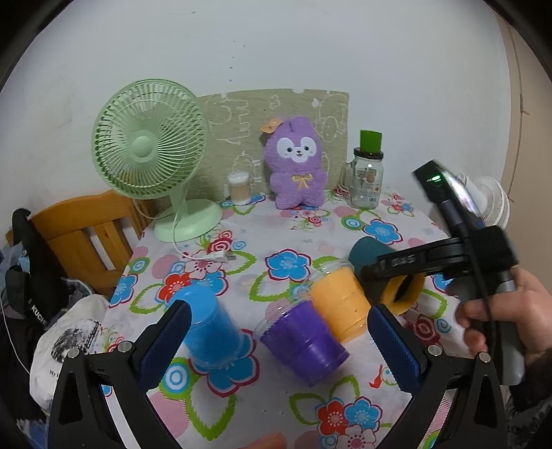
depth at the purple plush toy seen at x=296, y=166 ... 0.45 m
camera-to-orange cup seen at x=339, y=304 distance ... 0.21 m
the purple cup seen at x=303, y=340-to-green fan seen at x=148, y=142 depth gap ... 0.08 m
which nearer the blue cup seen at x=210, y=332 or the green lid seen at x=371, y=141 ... the blue cup
